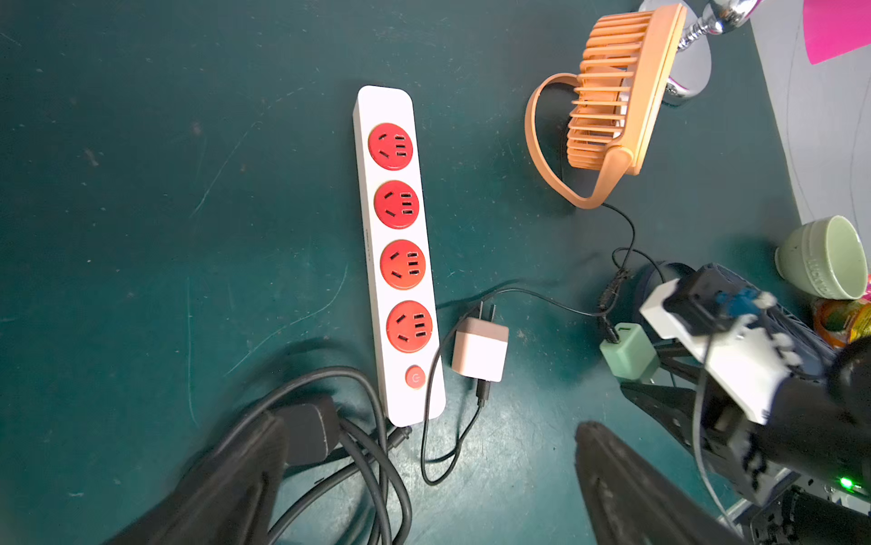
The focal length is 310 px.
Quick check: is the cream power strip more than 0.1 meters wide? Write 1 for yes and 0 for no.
0
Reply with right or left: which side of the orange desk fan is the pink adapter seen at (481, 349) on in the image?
left
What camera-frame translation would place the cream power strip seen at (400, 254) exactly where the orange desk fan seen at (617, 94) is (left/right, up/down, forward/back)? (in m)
0.174 right, 0.121 up and 0.014 forward
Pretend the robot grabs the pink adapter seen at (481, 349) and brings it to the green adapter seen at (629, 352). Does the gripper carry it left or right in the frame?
right
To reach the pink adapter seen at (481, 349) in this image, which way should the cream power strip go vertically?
down
